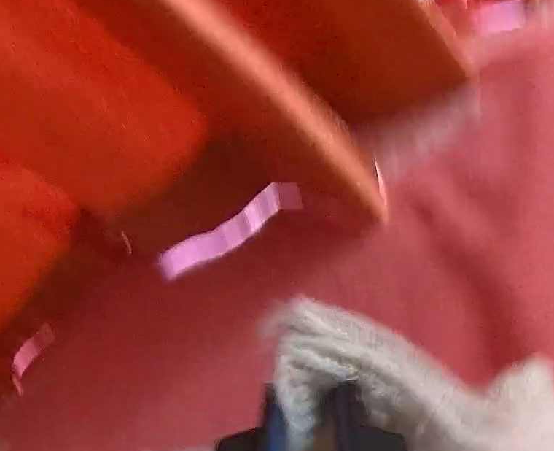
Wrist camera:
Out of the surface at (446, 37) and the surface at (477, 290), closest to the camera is the surface at (477, 290).
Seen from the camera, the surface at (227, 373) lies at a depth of 10in.
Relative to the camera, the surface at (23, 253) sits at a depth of 15in.
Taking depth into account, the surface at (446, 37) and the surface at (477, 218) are 5in apart.
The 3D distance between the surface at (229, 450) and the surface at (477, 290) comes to 6in.
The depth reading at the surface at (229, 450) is 4in.
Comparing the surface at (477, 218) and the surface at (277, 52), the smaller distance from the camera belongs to the surface at (477, 218).
